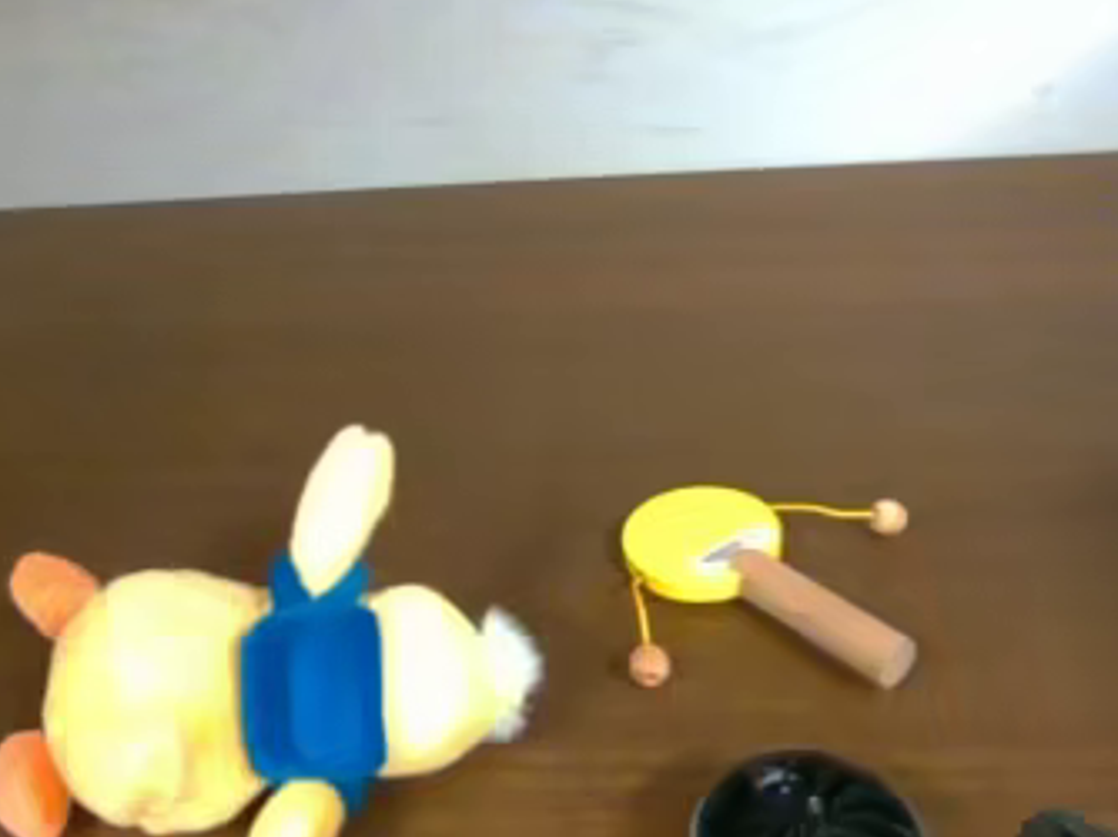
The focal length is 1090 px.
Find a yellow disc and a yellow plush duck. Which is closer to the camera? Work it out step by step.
Yellow disc: pixel (691, 520), depth: about 34.9 cm
Yellow plush duck: pixel (306, 688), depth: about 26.1 cm
Compare the depths: 26.1 < 34.9
Closer to the camera: yellow plush duck
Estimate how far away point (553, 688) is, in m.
0.317
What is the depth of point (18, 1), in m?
0.610
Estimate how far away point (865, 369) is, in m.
0.429
